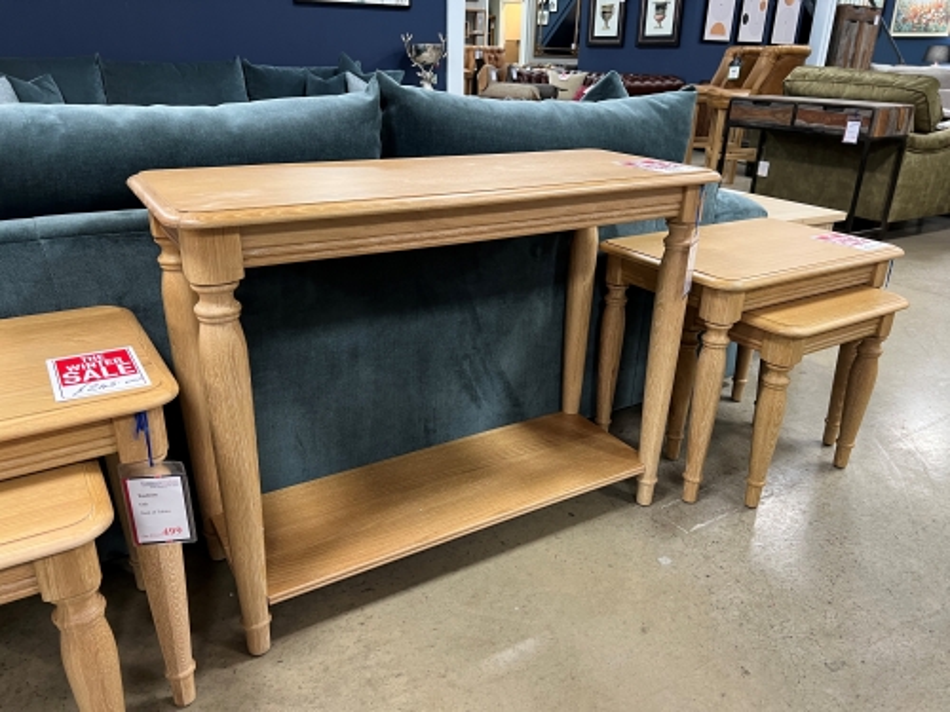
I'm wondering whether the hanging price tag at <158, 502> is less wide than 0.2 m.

Yes

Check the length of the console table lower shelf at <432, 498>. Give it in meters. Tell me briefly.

A ruler laid along the console table lower shelf at <432, 498> would read about 0.93 m.

